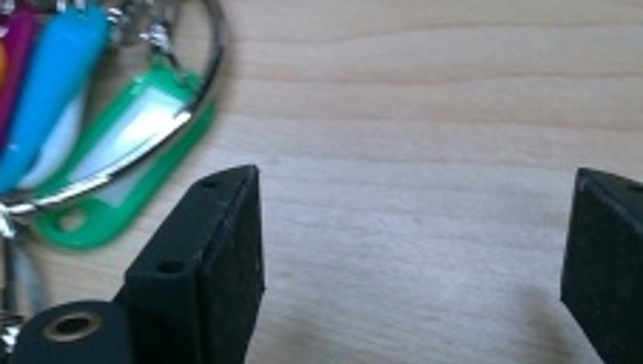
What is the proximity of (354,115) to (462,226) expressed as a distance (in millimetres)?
35

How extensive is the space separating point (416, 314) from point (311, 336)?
0.066 ft

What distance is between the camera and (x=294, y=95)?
5.63 inches

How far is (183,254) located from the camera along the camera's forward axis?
7.2cm

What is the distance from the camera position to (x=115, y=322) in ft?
0.215

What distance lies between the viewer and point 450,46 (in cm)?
14.5

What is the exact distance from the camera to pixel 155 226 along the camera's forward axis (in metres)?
0.129

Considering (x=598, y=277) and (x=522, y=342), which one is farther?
(x=522, y=342)

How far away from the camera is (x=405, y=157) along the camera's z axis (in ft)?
0.431

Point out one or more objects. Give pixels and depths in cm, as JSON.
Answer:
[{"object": "key tags", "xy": [4, 92], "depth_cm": 13.6}]

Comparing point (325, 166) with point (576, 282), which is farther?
point (325, 166)

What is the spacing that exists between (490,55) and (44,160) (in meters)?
0.100

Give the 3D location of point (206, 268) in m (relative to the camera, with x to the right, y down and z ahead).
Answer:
(-0.013, 0.010, 0.071)

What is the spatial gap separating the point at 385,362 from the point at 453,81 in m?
0.066

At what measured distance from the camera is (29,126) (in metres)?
0.133

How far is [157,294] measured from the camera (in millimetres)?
68

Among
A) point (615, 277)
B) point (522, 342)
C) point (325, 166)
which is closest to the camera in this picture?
point (615, 277)

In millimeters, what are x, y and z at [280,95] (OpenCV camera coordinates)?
(-9, -20, 143)
